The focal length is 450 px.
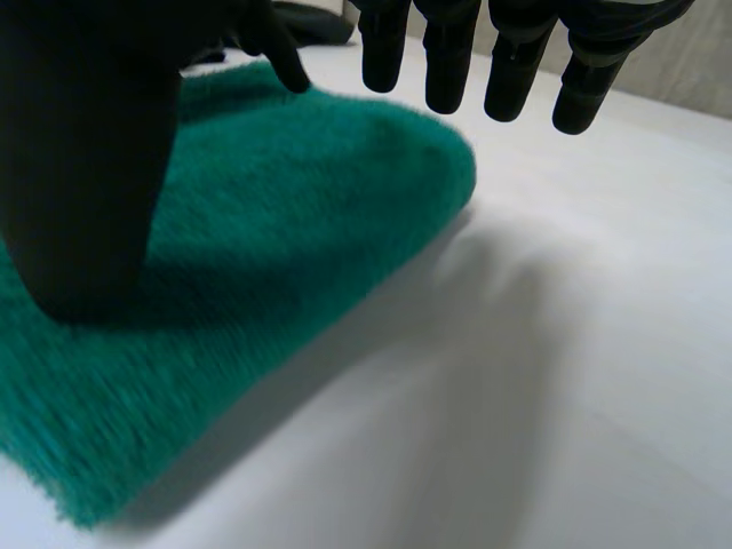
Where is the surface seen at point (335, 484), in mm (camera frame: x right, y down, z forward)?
(-7, 57, 119)

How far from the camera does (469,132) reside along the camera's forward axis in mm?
357

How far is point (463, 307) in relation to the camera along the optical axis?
0.591 feet

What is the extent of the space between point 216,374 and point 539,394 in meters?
0.102

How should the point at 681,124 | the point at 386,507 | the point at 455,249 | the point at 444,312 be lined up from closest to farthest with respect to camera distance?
the point at 386,507
the point at 444,312
the point at 455,249
the point at 681,124

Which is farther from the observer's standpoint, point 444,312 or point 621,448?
point 444,312

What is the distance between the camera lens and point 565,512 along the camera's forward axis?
11.7 centimetres

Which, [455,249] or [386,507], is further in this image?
[455,249]

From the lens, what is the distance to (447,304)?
0.592 feet

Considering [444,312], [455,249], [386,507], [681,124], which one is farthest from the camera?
[681,124]

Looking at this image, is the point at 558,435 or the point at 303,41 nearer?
the point at 558,435

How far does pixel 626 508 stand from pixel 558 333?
67 mm

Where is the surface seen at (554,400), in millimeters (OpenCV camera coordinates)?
(63, 42, 146)

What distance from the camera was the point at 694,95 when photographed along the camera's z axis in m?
0.524

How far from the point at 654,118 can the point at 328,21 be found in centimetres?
39.1

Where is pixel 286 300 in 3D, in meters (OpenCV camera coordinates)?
(-0.025, 0.010, 0.149)

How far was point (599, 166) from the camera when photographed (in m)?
0.322

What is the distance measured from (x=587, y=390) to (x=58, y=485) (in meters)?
0.154

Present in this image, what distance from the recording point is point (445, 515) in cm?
11.5

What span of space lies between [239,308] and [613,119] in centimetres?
44.8

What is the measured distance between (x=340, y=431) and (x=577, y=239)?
6.60 inches

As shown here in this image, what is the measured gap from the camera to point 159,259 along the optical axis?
144 mm

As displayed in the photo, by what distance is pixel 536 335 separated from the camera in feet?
0.561
